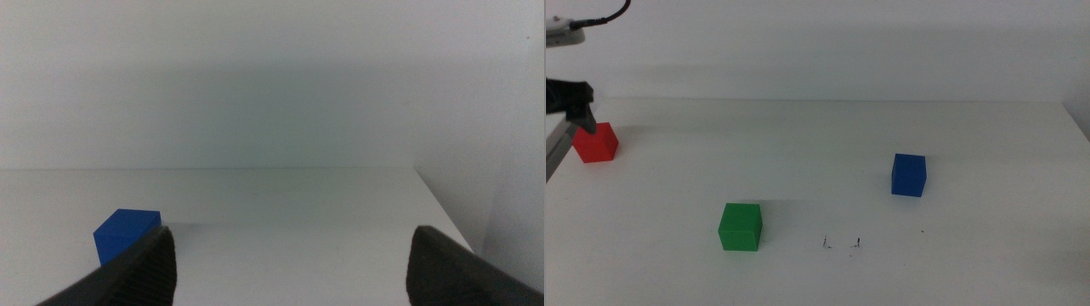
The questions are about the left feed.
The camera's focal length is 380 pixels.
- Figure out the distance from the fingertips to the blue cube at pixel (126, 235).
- 31.1 cm
